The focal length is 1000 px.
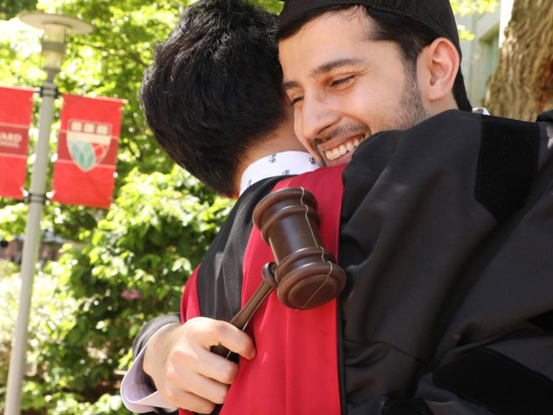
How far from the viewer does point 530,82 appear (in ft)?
18.6

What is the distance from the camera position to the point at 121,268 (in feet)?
28.9

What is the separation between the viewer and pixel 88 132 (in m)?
10.5

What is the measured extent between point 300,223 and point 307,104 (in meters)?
0.53

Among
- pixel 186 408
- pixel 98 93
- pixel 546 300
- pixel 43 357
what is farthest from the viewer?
pixel 98 93

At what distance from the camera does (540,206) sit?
4.28 ft

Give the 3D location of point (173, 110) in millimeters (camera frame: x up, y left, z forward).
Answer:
(203, 215, 2074)

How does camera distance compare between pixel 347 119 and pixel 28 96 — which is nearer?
pixel 347 119

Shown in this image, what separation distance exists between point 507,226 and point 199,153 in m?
0.89

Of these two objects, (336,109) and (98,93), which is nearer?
(336,109)

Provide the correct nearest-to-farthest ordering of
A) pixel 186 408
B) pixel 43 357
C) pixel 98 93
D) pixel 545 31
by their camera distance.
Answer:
pixel 186 408 → pixel 545 31 → pixel 43 357 → pixel 98 93

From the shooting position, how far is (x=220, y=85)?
203cm

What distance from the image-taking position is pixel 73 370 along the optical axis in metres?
9.65

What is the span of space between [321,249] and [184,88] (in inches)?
34.7

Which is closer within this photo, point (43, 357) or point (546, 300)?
point (546, 300)

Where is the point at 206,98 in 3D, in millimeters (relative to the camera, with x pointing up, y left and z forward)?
(222, 143, 2031)

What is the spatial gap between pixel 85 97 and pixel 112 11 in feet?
9.64

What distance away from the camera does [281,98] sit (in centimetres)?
202

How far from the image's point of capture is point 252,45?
2041mm

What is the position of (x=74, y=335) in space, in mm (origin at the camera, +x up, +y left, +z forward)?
(-1194, 1899, 9391)

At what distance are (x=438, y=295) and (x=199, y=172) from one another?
96 cm

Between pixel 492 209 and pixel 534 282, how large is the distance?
12 cm

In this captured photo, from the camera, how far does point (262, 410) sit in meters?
1.36
